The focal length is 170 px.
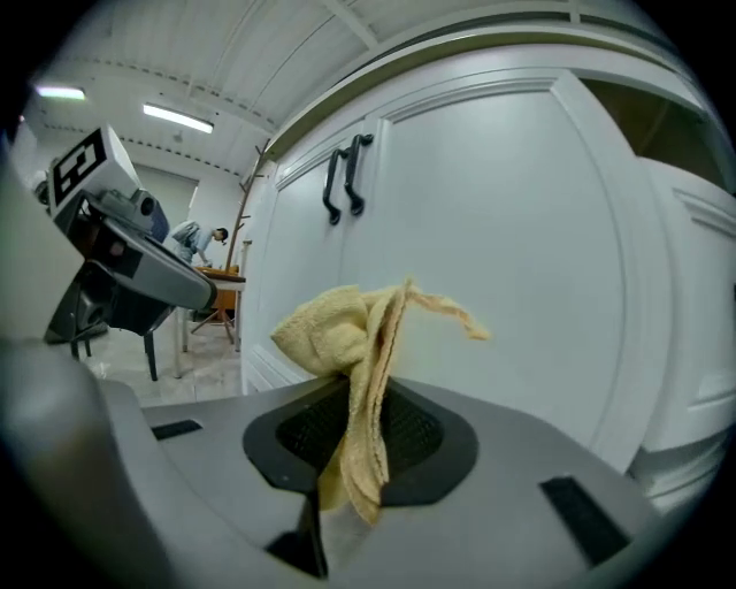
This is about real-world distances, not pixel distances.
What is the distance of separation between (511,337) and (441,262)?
0.241 ft

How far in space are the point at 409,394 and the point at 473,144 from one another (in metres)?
0.199

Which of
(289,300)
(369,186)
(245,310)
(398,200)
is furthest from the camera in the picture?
(245,310)

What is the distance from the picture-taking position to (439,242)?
13.0 centimetres

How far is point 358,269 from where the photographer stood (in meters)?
0.175

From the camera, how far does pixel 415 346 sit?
13.3cm

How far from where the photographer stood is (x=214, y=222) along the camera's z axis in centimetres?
284.5

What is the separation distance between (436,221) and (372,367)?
0.120m

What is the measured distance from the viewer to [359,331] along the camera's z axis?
0.097 m

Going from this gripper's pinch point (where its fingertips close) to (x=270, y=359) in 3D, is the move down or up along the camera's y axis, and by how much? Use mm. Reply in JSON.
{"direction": "down", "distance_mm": 70}

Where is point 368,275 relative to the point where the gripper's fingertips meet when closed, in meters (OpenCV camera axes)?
(0.008, -0.067, 0.060)

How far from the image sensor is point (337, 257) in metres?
0.194

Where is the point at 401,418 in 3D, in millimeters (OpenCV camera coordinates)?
(17, 63, 74)

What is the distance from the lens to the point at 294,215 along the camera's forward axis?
0.274 metres

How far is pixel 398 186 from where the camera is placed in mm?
157

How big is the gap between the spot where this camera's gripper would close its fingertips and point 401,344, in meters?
0.049

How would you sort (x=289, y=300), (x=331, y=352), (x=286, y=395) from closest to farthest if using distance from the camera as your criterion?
(x=286, y=395) → (x=331, y=352) → (x=289, y=300)

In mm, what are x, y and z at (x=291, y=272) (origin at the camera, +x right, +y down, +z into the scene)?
(-118, -28, 255)

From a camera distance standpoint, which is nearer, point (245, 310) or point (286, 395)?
point (286, 395)

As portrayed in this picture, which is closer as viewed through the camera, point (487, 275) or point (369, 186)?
point (487, 275)

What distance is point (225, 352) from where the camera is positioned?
0.808 metres

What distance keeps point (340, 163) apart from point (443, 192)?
0.164 meters

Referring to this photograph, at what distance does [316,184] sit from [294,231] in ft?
0.278

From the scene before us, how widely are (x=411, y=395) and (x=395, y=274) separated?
9.9 centimetres

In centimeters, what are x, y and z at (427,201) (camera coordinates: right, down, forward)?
(5.2, -7.7, 13.8)

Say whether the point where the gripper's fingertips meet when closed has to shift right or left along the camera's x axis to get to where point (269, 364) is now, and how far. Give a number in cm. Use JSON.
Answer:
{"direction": "left", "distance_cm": 16.9}
